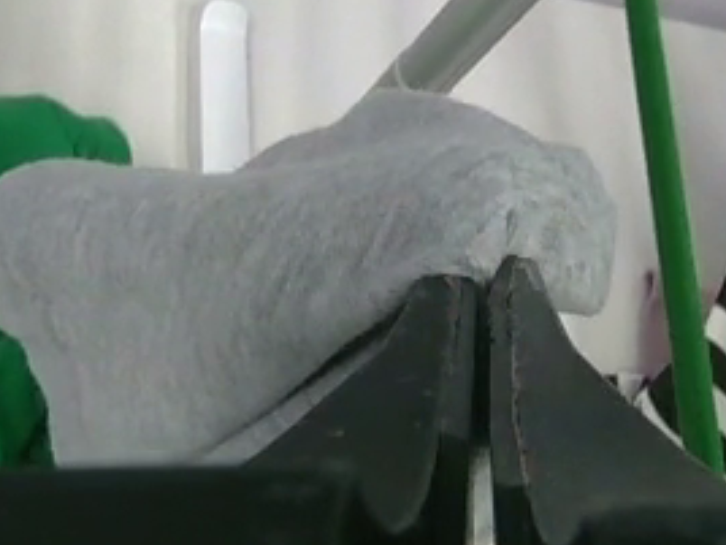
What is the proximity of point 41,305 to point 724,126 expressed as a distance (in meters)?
0.704

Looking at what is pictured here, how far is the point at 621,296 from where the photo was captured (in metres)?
0.703

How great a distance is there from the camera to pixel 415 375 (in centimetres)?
10.0

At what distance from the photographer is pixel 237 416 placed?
0.563 ft

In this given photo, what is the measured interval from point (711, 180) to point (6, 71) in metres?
0.495

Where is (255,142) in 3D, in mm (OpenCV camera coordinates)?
(-64, -79, 644)

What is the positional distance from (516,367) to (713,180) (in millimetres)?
726

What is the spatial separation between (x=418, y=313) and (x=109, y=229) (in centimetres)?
8.6

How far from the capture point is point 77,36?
62.6cm

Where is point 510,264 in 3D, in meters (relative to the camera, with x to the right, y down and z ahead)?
(0.020, -0.001, 0.140)

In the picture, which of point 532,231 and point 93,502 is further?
point 532,231

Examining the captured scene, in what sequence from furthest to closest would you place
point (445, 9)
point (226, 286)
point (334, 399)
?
1. point (445, 9)
2. point (226, 286)
3. point (334, 399)

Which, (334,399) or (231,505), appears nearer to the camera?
(231,505)

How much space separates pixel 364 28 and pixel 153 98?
159 millimetres

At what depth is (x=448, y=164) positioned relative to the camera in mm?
157

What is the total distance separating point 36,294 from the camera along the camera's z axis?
0.202m

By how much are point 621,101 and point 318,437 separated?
2.389ft

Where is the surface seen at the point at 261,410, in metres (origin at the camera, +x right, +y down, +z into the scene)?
(-0.015, 0.021, 0.168)

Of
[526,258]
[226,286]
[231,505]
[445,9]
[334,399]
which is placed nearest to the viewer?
[231,505]

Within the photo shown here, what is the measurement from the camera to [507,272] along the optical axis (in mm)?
137

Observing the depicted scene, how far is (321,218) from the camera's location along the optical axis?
0.161 m

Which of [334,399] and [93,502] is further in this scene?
[334,399]

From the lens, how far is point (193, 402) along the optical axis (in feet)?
0.581
